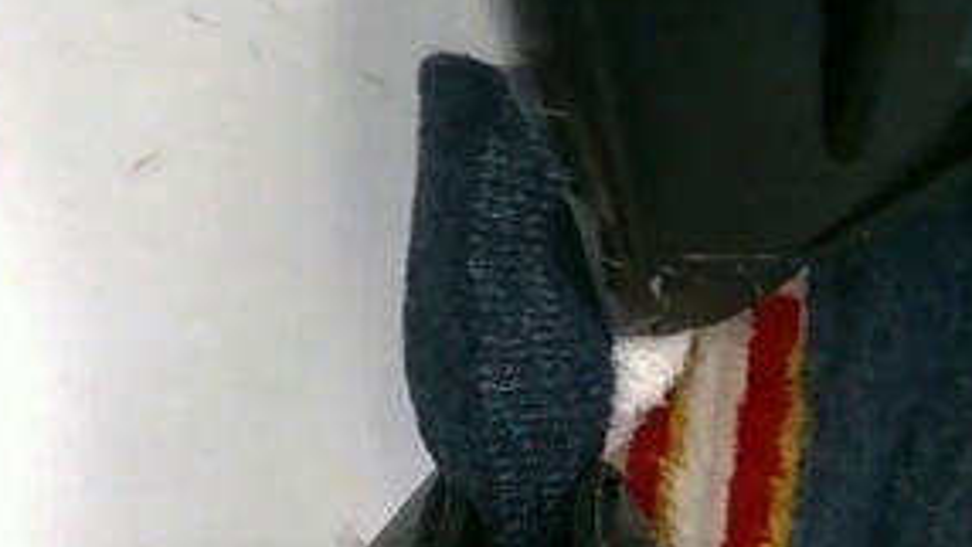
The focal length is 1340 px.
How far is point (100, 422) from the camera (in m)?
0.183
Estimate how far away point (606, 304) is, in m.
0.136
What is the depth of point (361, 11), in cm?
16.8
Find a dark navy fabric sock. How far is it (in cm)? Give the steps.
Position in the image: (504, 331)
Edges: (429, 450), (599, 450)
Apparent span = 599 − 429 = 170 px
Real span ≈ 1.7 cm
Depth = focal length × real span / apparent span = 1340 × 1.7 / 170 = 13.4 cm
